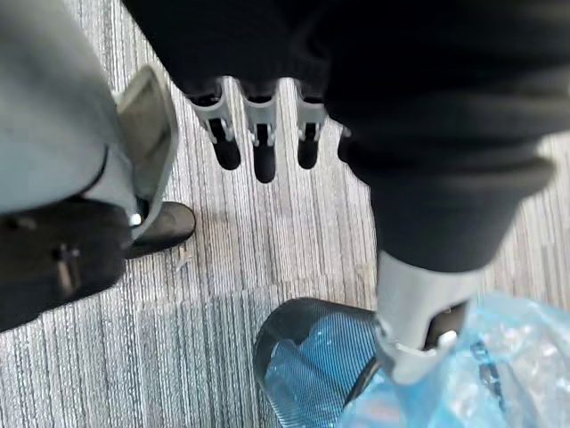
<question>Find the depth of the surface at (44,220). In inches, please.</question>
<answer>It's about 3.0 in away.</answer>
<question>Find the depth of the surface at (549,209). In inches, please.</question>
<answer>It's about 30.7 in away.</answer>
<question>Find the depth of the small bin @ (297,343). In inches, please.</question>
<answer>It's about 14.0 in away.</answer>
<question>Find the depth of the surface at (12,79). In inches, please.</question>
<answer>It's about 2.4 in away.</answer>
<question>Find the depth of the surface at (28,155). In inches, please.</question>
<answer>It's about 2.6 in away.</answer>
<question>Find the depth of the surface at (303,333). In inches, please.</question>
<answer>It's about 14.4 in away.</answer>
